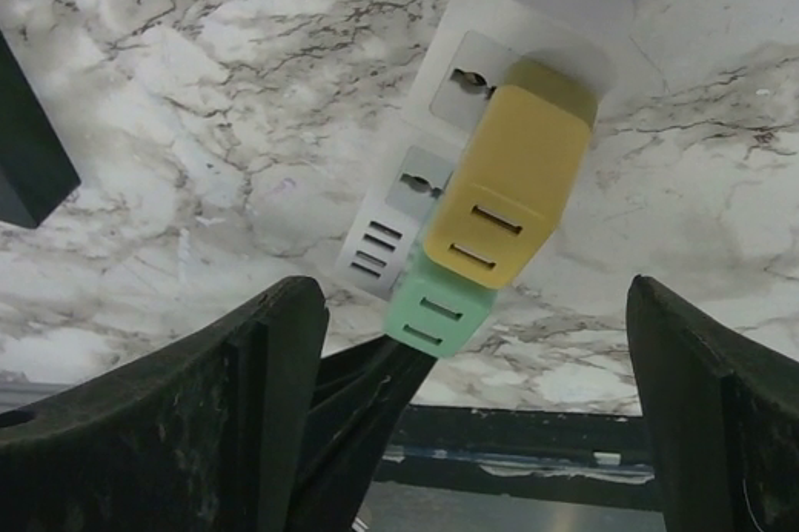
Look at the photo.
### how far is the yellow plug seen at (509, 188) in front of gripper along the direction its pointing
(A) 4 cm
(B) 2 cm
B

